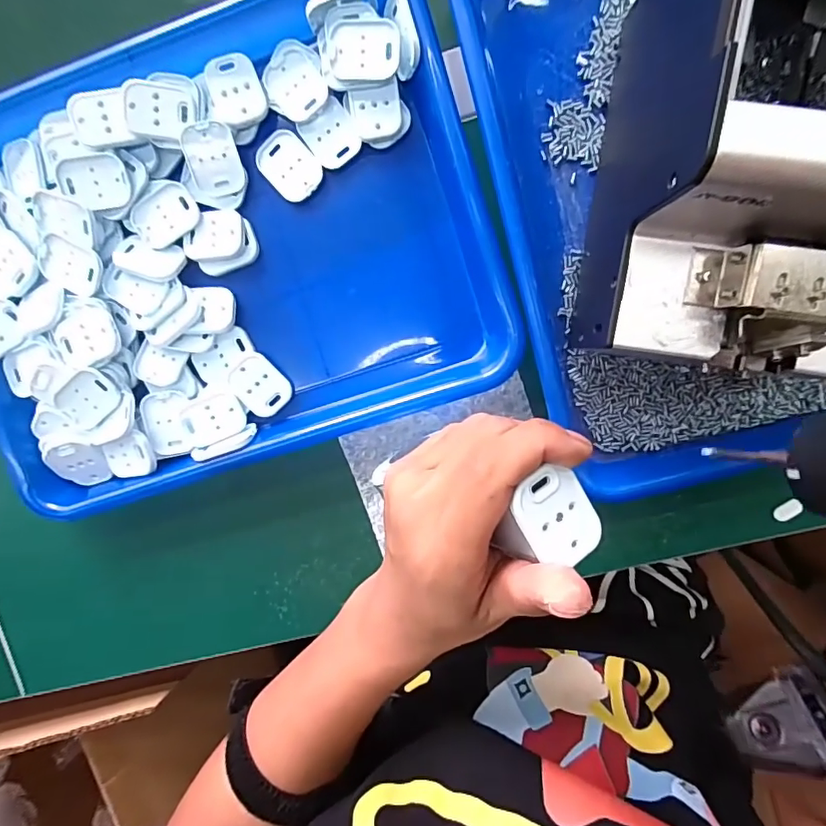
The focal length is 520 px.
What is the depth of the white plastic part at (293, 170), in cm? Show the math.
Edges: (265, 140), (312, 193)
True size ≈ 4.3 cm
Apparent size = √((312 - 265)² + (193 - 140)²) = 71 px
Distance from the camera = focal length · true size / apparent size = 520 · 4.3 / 71 = 31.5 cm
